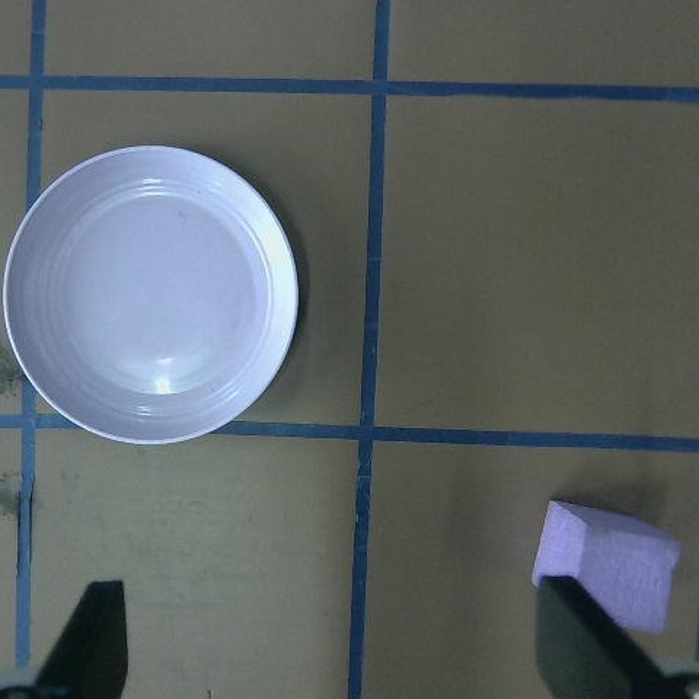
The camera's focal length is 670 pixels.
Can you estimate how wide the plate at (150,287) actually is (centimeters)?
19.3
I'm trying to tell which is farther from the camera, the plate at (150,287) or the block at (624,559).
plate
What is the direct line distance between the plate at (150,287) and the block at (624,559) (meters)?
0.346
